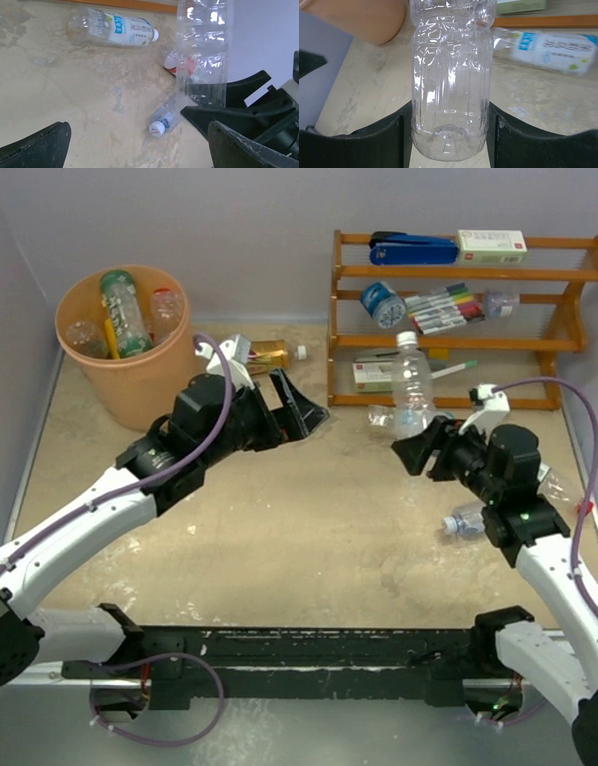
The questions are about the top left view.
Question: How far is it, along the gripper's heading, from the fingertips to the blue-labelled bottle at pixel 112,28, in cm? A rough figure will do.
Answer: ~28 cm.

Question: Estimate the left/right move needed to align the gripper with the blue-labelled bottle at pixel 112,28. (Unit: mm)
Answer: Left 61 mm.

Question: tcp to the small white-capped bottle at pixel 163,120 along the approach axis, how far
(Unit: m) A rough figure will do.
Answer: ~0.20 m.

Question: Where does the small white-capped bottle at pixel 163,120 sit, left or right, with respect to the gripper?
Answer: Right.

